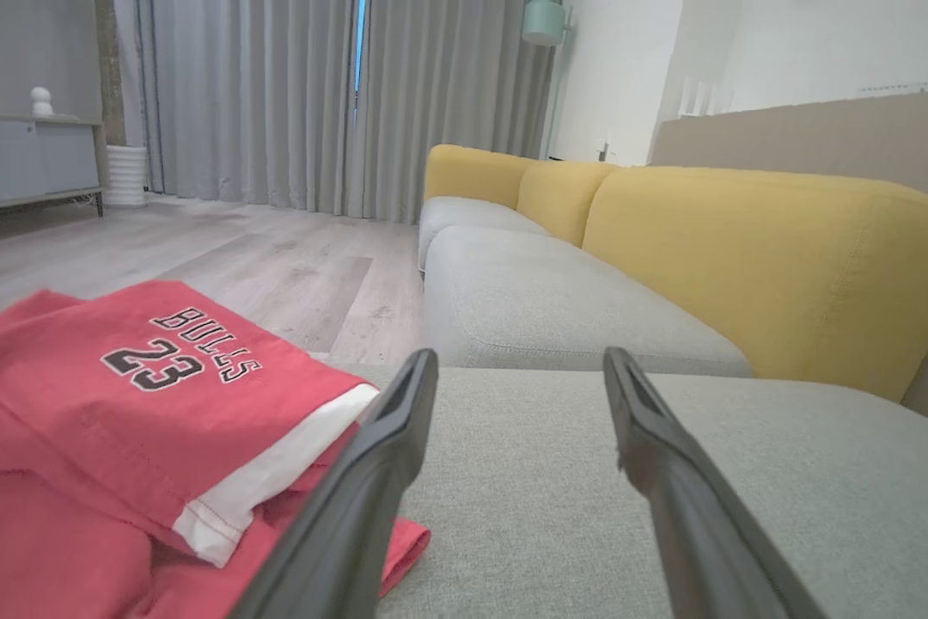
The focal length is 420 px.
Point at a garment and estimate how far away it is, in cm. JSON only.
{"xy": [163, 426], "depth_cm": 18.4}
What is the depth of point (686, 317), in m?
0.89
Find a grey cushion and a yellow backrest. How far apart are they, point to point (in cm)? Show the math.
Grey cushion: pixel (530, 303), depth ≈ 74.5 cm
Yellow backrest: pixel (809, 260), depth ≈ 72.6 cm
Gap in the image plane ≈ 49.5 cm
Depth gap = 74.5 − 72.6 = 1.9 cm
Distance = √(gap in the image plane² + depth gap²) = √(49.5² + 1.9²) = 49.5 cm
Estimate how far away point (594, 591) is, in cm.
21.6
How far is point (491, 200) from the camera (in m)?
2.74
